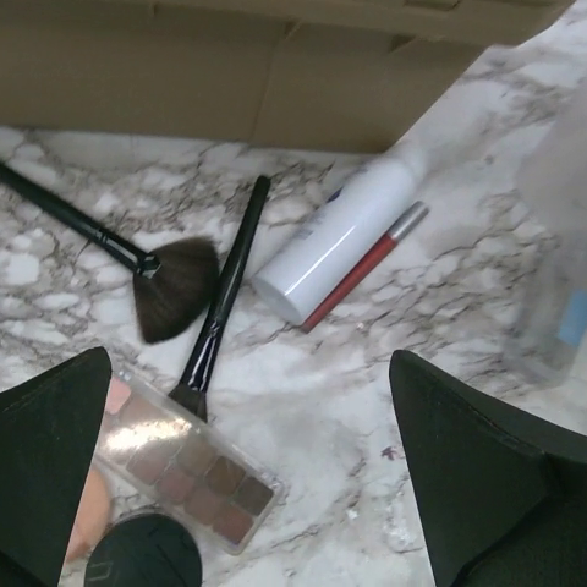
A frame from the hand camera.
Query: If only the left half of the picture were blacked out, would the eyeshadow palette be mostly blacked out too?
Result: Yes
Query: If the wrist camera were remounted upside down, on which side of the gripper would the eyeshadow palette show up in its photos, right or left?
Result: Right
